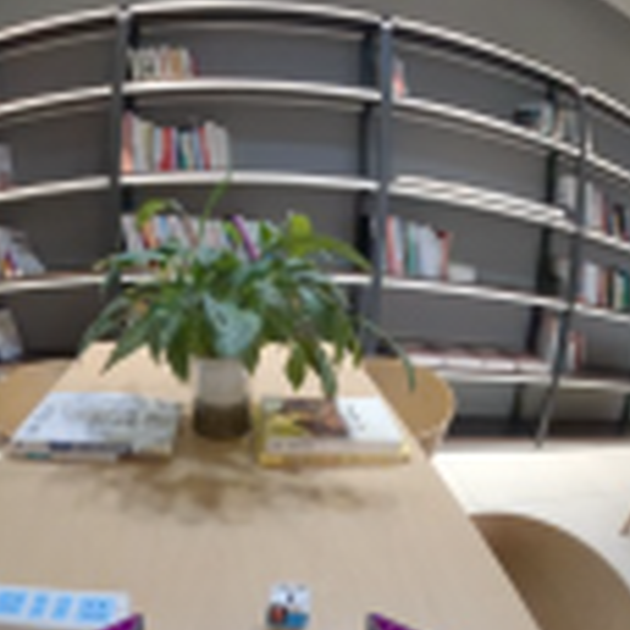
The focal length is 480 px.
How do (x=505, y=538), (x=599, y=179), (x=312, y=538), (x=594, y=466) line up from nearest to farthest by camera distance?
(x=312, y=538)
(x=505, y=538)
(x=594, y=466)
(x=599, y=179)

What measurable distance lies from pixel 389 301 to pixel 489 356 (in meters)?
0.585

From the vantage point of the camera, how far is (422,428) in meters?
1.058

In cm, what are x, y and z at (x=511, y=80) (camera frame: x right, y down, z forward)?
(108.0, -134.0, 221.8)

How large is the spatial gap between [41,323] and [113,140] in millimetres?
990

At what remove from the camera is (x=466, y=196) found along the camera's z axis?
205.4 cm

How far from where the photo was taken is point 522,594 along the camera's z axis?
1.869 feet

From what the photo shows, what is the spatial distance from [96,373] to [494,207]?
1803mm

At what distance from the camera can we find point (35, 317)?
209.7 cm

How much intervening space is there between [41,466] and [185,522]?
10.16 inches

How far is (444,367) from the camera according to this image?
2232mm

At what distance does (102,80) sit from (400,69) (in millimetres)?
1317

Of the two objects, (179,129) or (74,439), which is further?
(179,129)

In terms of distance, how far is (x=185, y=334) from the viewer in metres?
0.600

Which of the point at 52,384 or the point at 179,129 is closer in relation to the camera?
the point at 52,384

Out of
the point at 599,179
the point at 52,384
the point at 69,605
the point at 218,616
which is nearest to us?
the point at 69,605

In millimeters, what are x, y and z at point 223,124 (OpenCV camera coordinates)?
(-376, -889, 2060)

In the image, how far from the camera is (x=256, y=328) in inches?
22.85

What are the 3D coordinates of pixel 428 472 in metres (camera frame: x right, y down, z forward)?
(0.172, 0.223, 0.674)

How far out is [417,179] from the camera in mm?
2031

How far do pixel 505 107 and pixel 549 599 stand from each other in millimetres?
2393

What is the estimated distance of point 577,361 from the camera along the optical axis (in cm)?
256.3

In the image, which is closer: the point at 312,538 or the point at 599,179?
the point at 312,538
